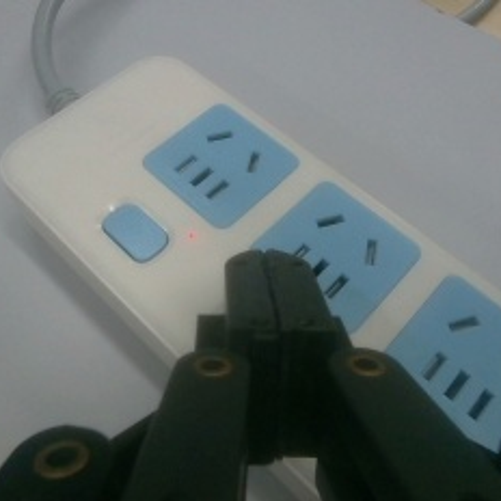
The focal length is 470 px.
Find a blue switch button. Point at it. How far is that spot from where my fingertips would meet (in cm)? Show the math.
Where the fingertips would meet: pixel (258, 286), depth ≈ 11.2 cm
Blue switch button: pixel (134, 234), depth ≈ 12.6 cm
Forward = object depth − fingertip depth = 12.6 − 11.2 = 1.4 cm
Right of the fingertips ≈ -3.2 cm
Down from the fingertips ≈ -1.3 cm
Straight-line distance = √(forward² + right² + down²) = √(1.4² + (-3.2)² + (-1.3)²) = 3.7 cm
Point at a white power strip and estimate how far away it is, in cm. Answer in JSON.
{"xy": [353, 247], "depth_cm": 12.5}
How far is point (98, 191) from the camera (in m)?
0.133
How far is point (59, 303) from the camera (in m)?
0.148
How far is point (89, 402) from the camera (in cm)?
13.5
